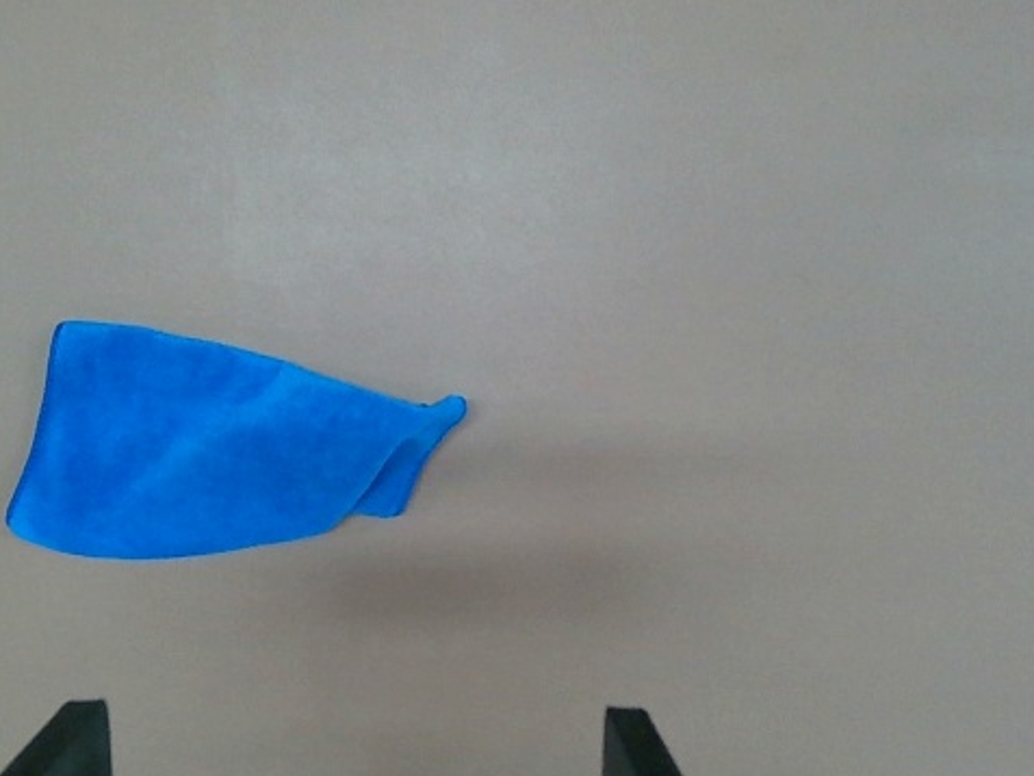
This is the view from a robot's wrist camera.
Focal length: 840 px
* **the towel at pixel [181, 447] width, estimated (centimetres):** 13.8
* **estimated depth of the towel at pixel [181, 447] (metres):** 0.560
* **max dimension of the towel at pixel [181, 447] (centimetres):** 25.2
